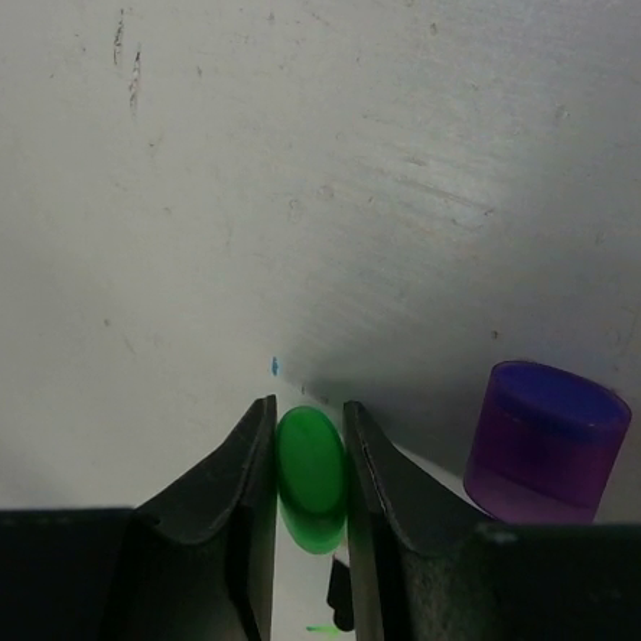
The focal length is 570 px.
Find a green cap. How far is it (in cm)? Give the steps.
Position in the image: (311, 452)
Endpoints: (311, 407), (311, 552)
Apparent size = 552 - 407 = 145 px
Physical size: about 3.3 cm
Depth = focal length * physical size / apparent size = 570 * 3.3 / 145 = 13.0 cm
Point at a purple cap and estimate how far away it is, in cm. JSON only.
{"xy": [552, 428], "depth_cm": 10.4}
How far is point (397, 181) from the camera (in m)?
0.12
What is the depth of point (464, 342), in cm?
12.3
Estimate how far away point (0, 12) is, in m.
0.17
